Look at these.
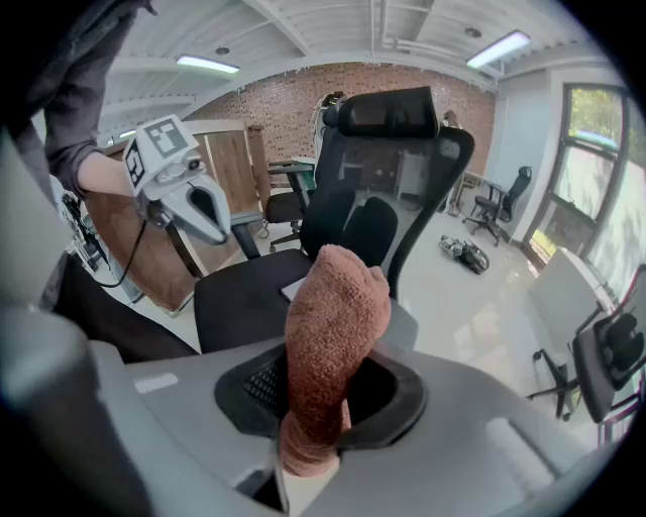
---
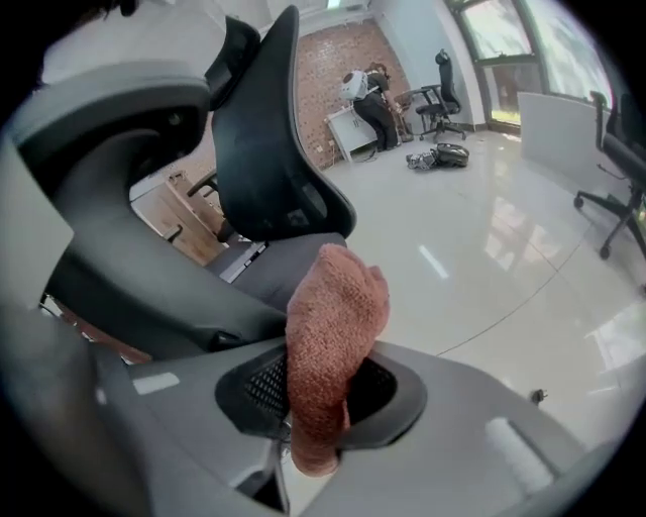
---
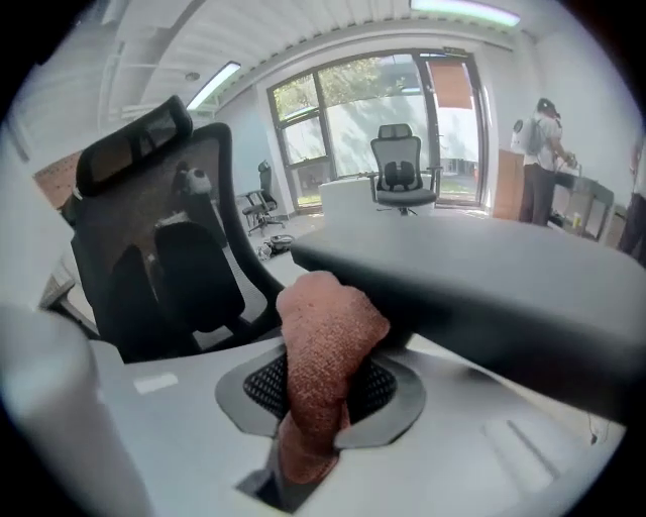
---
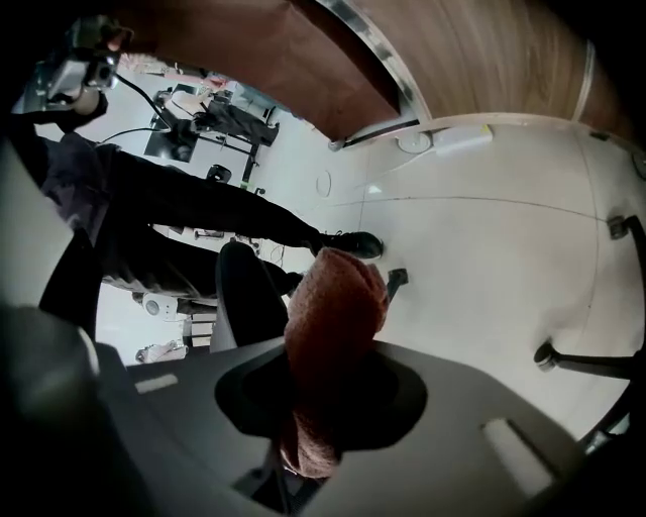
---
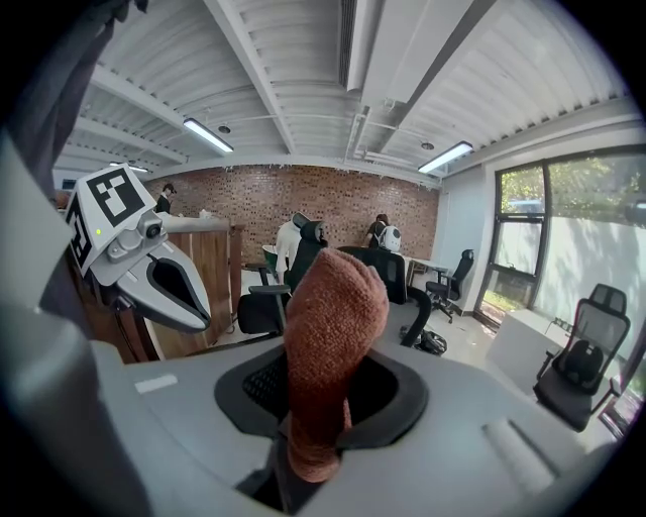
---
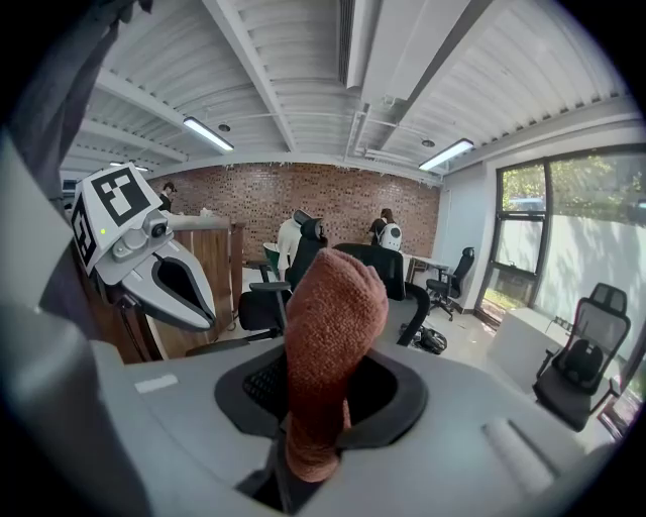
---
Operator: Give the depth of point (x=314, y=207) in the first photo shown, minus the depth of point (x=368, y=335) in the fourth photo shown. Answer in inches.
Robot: 20.6in
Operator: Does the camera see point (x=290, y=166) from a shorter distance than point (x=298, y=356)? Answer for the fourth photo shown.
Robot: no
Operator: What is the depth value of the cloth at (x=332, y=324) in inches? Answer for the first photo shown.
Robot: 2.6in
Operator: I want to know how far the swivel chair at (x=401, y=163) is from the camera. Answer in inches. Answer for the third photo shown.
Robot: 52.3in
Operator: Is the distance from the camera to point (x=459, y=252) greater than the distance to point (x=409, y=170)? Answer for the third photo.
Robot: no
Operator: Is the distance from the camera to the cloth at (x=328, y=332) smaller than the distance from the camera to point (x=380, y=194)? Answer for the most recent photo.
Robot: yes
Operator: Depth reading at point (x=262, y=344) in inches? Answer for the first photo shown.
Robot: 3.2in
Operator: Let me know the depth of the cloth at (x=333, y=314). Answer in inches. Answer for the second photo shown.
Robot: 2.9in
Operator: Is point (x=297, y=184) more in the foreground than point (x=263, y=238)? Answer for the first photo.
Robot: yes
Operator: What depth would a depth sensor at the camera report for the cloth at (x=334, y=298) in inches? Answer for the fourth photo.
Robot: 2.8in
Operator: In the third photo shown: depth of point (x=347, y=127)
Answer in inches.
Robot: 77.0in
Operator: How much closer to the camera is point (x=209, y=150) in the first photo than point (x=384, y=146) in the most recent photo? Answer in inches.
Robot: 65.9in
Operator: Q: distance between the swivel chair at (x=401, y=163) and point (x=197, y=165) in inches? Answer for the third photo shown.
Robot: 67.8in
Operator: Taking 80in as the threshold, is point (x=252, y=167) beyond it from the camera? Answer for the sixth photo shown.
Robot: yes
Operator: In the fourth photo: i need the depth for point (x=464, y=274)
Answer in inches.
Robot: 13.9in
